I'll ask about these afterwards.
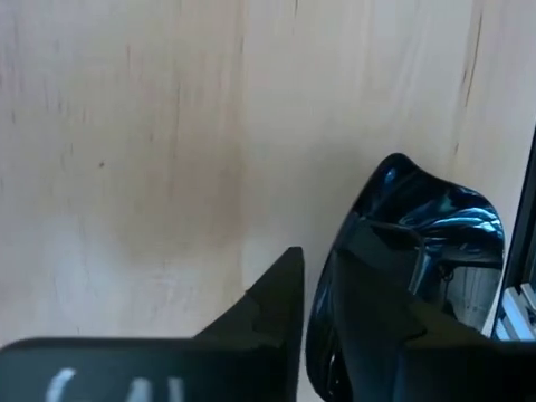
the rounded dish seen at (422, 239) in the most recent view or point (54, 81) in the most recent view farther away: the rounded dish seen at (422, 239) in the most recent view
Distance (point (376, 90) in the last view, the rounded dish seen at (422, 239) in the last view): 2.2 inches
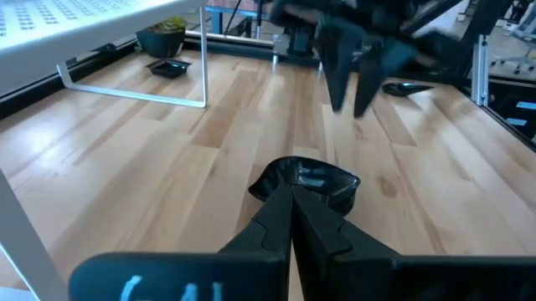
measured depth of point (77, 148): 12.4 inches
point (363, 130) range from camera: 16.5 inches
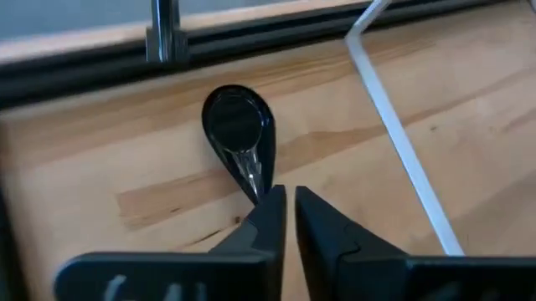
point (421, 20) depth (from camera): 11.5 inches
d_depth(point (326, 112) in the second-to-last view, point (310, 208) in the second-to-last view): 14.7 inches
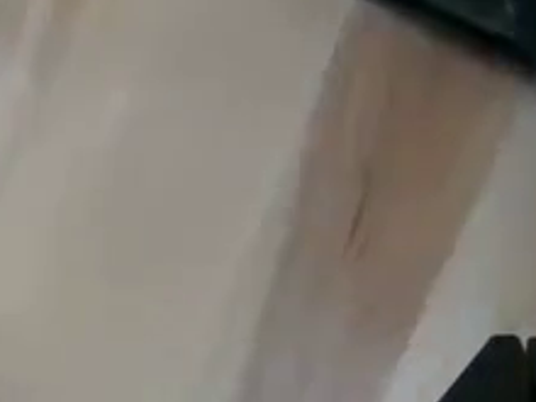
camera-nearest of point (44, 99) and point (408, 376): point (408, 376)
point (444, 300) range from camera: 6.9 inches
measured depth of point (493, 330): 6.7 inches
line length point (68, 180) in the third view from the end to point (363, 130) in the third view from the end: 15.2 inches
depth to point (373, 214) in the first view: 4.9 inches
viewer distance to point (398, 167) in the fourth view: 7.0 inches
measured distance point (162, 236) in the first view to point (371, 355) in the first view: 3.0 inches
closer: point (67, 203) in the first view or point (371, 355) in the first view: point (371, 355) in the first view
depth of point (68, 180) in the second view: 10.8 inches
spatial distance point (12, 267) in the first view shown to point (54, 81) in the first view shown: 2.1 inches
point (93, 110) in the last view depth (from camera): 8.3 inches
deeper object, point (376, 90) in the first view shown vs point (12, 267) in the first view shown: point (376, 90) in the first view shown
